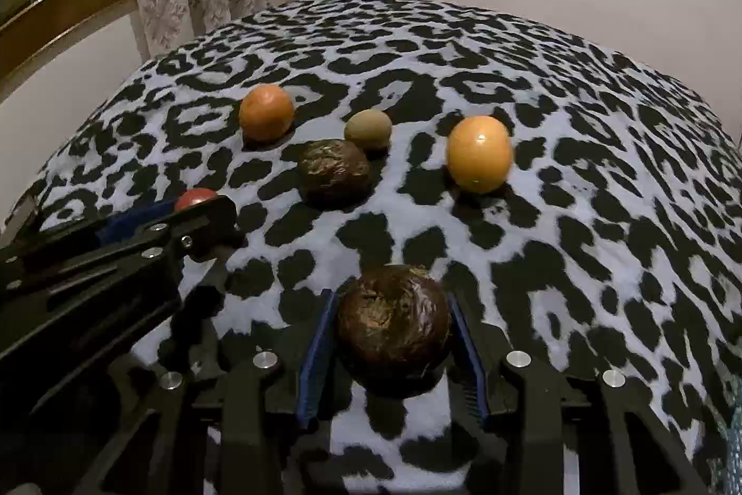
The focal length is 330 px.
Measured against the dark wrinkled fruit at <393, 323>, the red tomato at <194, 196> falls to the left in the image.
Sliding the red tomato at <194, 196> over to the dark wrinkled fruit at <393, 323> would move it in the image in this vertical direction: down.
